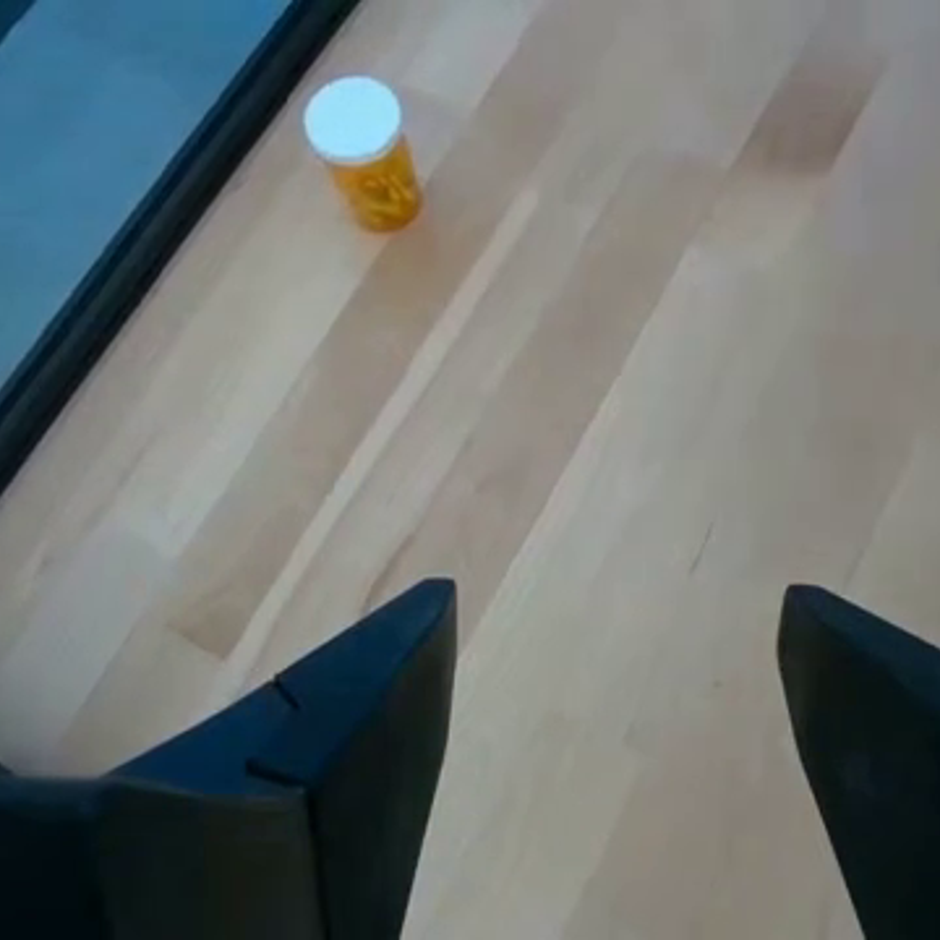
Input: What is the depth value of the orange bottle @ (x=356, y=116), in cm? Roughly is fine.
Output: approximately 39 cm
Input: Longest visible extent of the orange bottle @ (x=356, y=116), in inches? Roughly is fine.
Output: approximately 3 in
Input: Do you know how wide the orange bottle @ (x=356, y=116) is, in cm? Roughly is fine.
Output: approximately 4 cm
